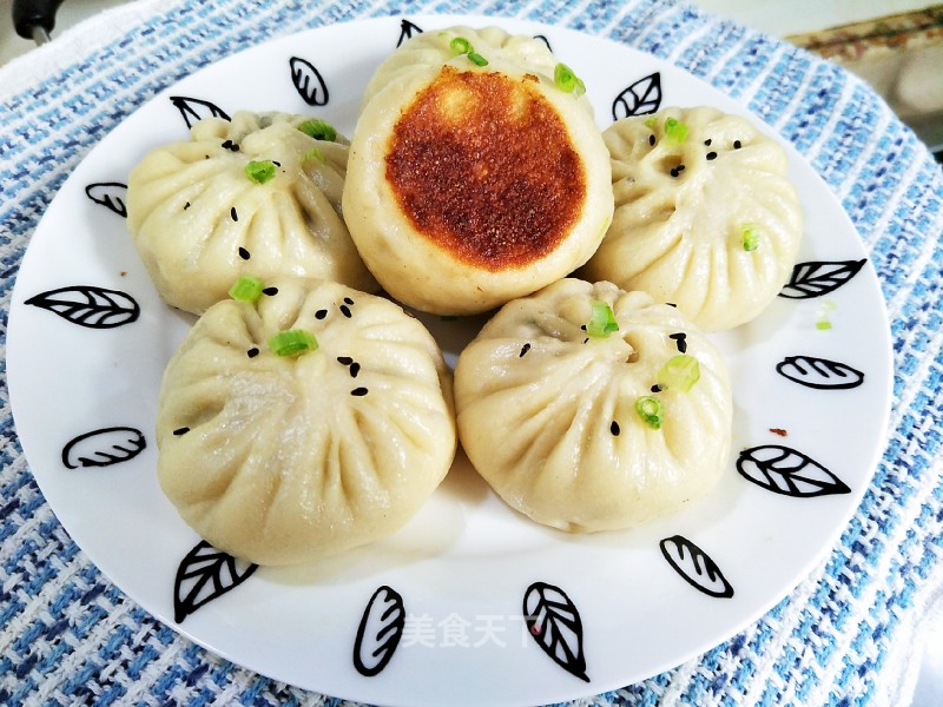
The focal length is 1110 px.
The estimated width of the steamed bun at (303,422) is 2.8 inches.
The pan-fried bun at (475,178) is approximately 2.9 inches in width.
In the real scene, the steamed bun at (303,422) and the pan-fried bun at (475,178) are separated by 3.0 inches, point to point.
